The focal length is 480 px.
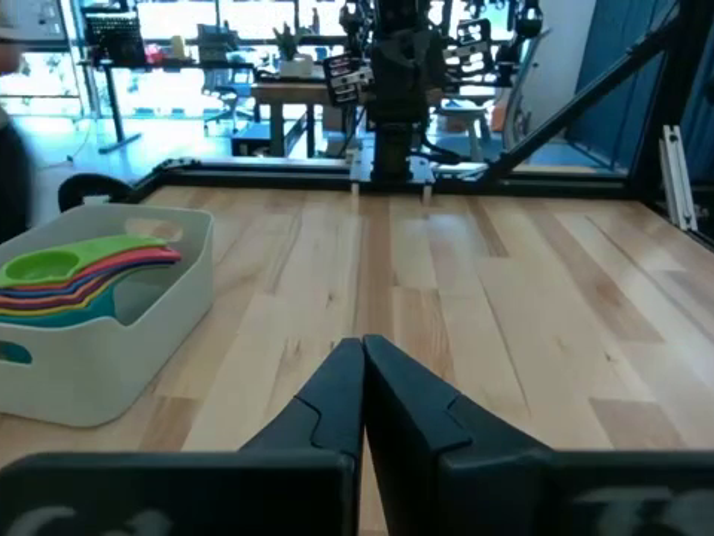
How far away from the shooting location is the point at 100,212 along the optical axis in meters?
0.465

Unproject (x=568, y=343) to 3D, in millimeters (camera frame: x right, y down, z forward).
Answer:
(185, 66, 438)

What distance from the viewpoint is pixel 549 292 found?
0.527m

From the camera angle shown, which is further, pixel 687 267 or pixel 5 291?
pixel 687 267

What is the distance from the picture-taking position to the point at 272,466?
1.35 inches

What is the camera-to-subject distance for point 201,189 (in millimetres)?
824

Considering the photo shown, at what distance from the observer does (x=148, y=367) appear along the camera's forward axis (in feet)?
1.142

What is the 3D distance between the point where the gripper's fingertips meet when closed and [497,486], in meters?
0.066

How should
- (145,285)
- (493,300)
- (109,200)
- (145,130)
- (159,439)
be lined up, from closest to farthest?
(159,439) → (145,285) → (493,300) → (109,200) → (145,130)

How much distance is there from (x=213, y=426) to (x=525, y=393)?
0.230 m

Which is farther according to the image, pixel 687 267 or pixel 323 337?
pixel 687 267

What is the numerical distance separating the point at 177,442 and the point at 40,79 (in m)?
3.974

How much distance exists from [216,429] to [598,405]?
275 millimetres

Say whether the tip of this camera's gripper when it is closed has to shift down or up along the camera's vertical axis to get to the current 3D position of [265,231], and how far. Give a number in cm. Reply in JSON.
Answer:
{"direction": "up", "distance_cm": 7.1}

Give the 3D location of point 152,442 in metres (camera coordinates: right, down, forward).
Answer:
(-0.134, 0.114, 0.302)

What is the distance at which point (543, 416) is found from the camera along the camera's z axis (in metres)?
0.350

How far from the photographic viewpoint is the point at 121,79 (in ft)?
11.380

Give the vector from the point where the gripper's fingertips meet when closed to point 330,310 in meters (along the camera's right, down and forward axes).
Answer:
(-0.027, 0.021, 0.361)

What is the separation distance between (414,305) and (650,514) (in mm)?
451

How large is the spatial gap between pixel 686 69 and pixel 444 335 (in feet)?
1.969

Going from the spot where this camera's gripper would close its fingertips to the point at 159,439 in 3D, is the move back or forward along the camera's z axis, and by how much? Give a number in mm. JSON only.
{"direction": "forward", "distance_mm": 196}

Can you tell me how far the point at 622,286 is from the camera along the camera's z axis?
1.795 ft

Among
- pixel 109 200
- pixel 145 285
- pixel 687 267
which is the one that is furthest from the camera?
pixel 109 200

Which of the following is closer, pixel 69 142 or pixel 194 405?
pixel 194 405

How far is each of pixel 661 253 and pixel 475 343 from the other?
35.8cm

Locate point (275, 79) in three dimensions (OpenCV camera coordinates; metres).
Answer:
(-0.401, -0.923, 2.343)

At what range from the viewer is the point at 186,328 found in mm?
407
